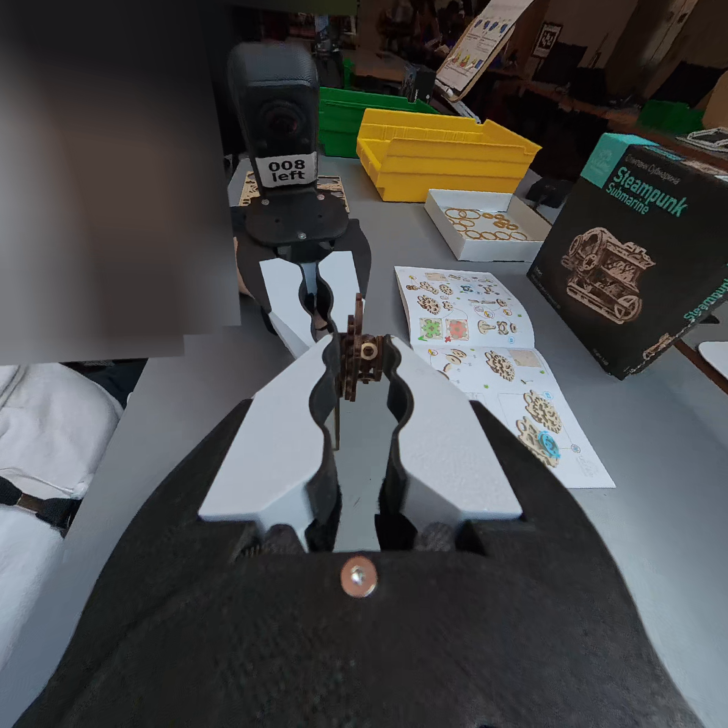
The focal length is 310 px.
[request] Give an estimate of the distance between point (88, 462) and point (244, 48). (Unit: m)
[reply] roughly 0.313 meters
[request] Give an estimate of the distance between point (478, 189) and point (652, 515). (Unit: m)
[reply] roughly 0.570 meters
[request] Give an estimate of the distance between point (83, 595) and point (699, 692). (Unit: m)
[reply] roughly 0.342 meters
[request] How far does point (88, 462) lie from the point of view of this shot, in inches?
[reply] Roughly 10.2 inches.
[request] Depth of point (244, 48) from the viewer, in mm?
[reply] I'd estimate 145 millimeters.
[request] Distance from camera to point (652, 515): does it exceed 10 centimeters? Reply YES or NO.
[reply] YES
